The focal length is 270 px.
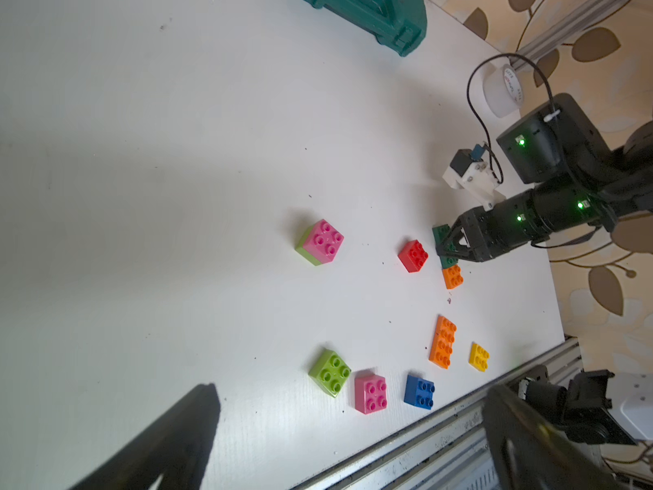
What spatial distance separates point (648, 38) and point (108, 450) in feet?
3.449

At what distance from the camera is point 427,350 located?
1.243 ft

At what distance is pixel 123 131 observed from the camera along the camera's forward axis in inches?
9.87

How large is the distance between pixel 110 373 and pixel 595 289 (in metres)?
0.897

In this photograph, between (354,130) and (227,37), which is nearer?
(227,37)

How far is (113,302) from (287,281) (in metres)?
0.143

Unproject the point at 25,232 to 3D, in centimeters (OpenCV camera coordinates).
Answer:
(-21.3, -0.8, 21.3)

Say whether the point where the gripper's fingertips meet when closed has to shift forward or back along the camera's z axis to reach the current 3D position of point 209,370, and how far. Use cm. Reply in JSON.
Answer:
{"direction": "forward", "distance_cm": 15.6}

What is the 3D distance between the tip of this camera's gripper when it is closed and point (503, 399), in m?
0.049

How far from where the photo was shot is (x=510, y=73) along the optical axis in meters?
0.584

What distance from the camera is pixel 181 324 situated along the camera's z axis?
0.810 ft

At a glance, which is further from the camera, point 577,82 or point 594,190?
point 577,82

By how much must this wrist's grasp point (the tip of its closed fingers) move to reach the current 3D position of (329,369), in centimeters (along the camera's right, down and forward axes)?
(-0.4, 7.2, 19.1)

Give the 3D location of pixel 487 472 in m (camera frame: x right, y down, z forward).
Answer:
(0.245, 0.322, 0.392)

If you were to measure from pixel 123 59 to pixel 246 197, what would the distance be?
0.495 feet

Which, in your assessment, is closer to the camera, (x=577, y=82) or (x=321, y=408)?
(x=321, y=408)

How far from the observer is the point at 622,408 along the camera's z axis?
31.9 centimetres

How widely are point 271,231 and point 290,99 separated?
159 mm

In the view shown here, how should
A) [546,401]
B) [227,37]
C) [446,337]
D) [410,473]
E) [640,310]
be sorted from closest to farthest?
[227,37]
[410,473]
[446,337]
[546,401]
[640,310]

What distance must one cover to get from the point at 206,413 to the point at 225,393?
0.185 meters

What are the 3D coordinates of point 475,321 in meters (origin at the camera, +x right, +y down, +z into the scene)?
(0.255, 0.122, 0.442)

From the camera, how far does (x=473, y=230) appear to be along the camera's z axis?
1.143ft

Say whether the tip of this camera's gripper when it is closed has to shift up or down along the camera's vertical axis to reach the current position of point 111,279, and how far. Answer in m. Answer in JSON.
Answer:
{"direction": "up", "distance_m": 0.025}

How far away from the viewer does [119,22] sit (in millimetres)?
263

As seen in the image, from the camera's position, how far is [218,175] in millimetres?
282

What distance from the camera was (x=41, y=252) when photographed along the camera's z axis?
21.5 centimetres

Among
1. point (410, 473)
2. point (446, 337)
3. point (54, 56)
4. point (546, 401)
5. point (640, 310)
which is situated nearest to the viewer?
point (54, 56)
